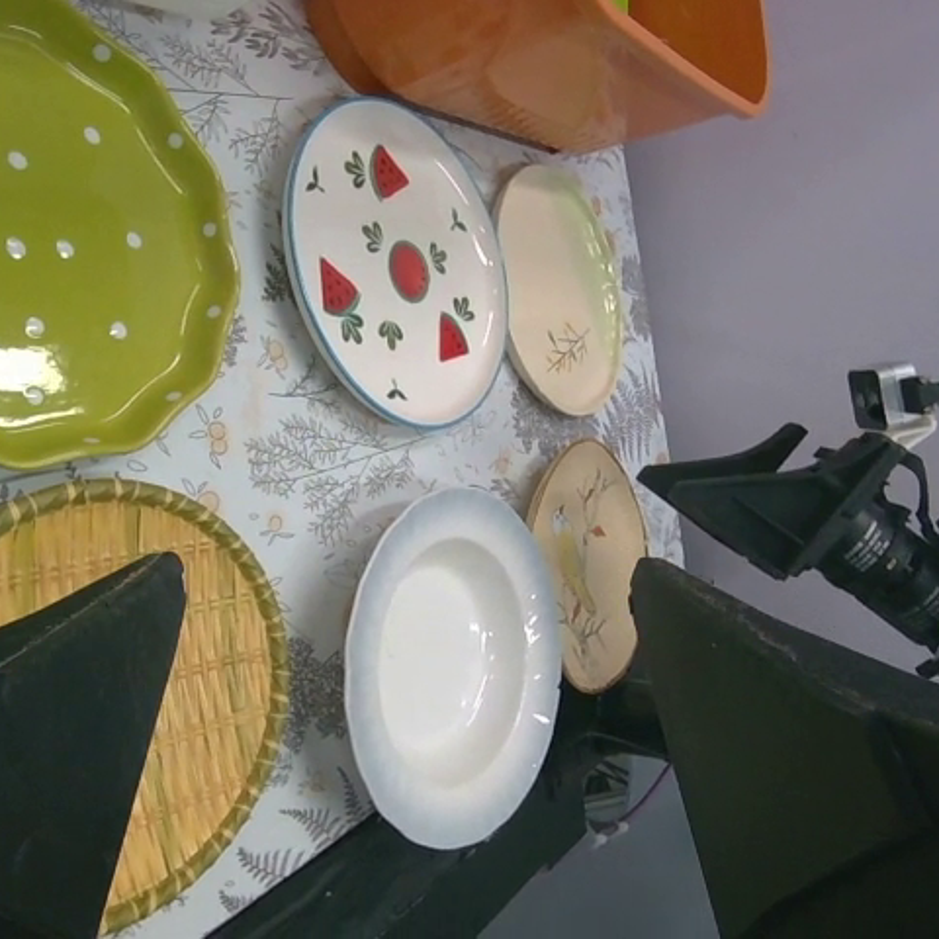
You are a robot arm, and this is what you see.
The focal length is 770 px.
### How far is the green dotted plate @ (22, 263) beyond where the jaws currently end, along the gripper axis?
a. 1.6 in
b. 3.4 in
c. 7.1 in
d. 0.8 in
c.

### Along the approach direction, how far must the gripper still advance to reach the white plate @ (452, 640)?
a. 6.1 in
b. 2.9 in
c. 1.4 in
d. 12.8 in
a.

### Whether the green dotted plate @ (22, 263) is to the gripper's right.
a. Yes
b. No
b.

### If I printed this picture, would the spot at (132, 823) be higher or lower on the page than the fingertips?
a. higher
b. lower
b.

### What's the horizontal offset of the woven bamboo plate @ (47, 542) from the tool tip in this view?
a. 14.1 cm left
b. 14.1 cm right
a.

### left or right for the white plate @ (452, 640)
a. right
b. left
a.

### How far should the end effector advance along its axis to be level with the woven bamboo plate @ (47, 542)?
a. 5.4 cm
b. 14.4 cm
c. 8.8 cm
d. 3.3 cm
c.

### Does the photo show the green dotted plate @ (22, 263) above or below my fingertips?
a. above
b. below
a.

